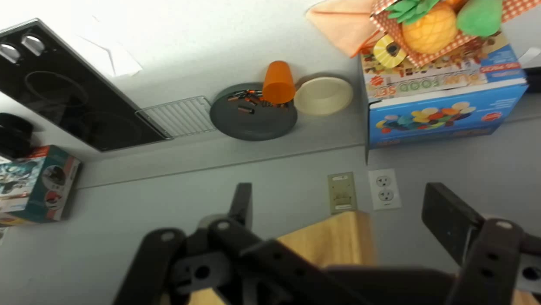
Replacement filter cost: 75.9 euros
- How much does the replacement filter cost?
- 75.9 euros
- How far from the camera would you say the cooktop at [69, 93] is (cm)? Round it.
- 90 cm
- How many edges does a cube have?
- Twelve edges
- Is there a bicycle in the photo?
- No, there isn't.
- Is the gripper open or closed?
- The gripper is open.
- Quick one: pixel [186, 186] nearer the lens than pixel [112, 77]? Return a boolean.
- false
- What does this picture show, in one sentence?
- A robot gripper's view of a light countertop holding a black cooktop, a dark plate with small items on it, an orange cup, a pale bowl, and a colourful box with toy-like food on top.
